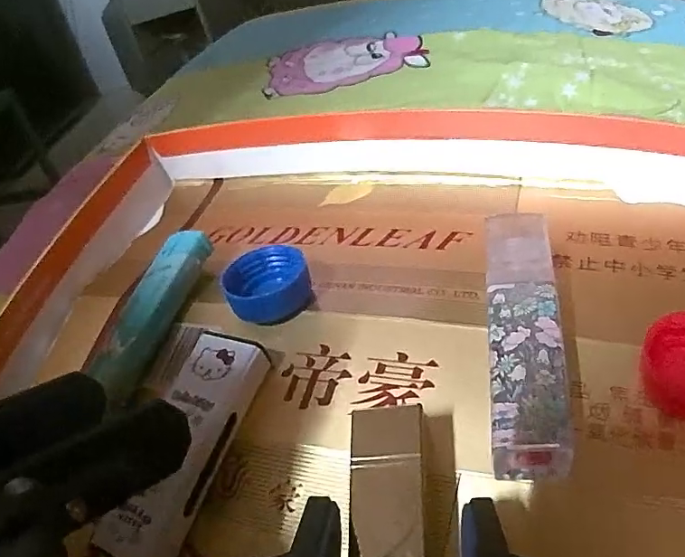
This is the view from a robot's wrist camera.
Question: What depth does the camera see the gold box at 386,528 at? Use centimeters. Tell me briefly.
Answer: The gold box at 386,528 lies at roughly 11.4 cm from the camera.

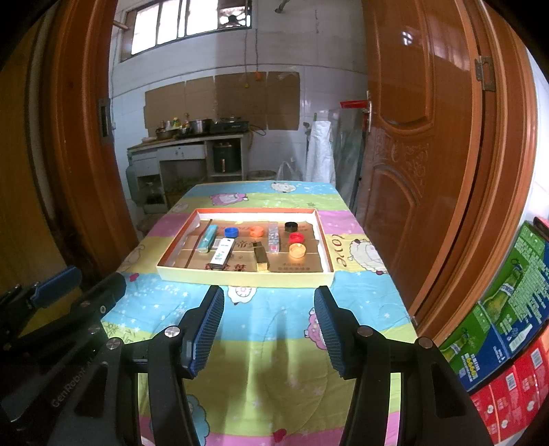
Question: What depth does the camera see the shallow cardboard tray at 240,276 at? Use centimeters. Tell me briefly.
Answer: The shallow cardboard tray at 240,276 lies at roughly 31.8 cm from the camera.

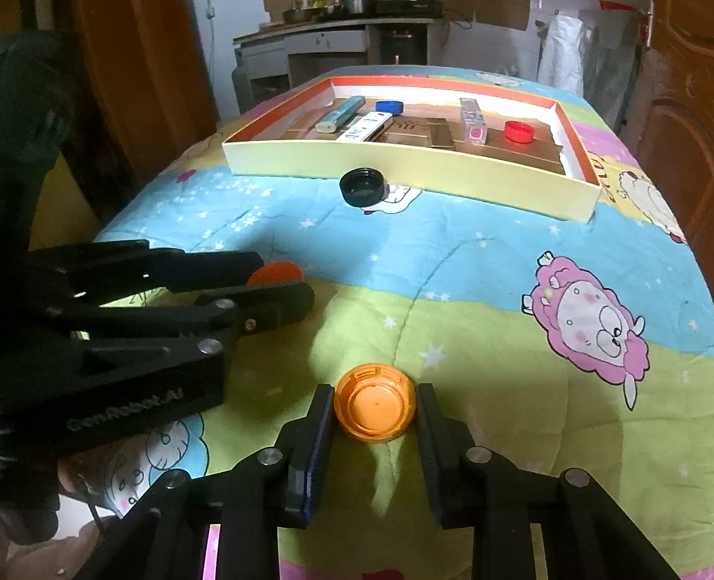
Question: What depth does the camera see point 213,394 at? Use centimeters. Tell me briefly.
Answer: Point 213,394 lies at roughly 7.9 cm from the camera.

